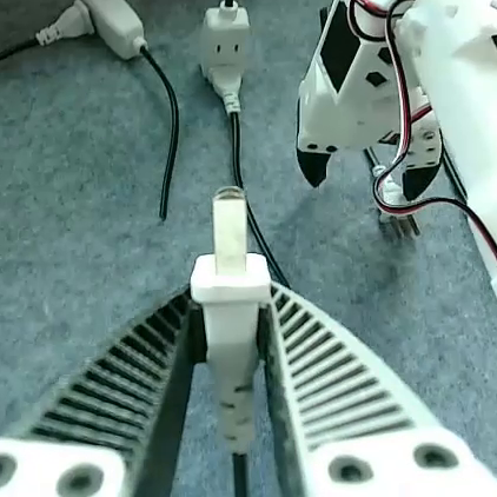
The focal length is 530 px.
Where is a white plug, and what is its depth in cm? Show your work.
Location: (225, 37)
Endpoints: (222, 99), (226, 6)
Size in pixels = sqrt((226 - 222)^2 + (99 - 6)^2) = 93 px
True size: about 5.9 cm
Depth = focal length * true size / size in pixels = 530 * 5.9 / 93 = 33.6 cm
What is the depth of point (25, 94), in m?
0.349
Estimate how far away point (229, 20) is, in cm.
34.4
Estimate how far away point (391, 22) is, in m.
0.198
